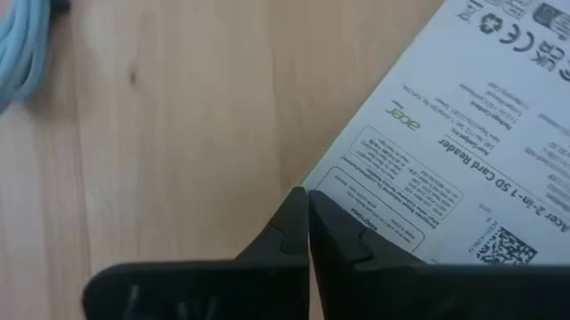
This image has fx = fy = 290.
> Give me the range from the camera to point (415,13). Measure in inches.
Approximately 4.1 in
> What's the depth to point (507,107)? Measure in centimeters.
Approximately 8.8 cm
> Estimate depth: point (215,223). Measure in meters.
Approximately 0.113 m
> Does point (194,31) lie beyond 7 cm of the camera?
Yes
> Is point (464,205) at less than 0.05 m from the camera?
No
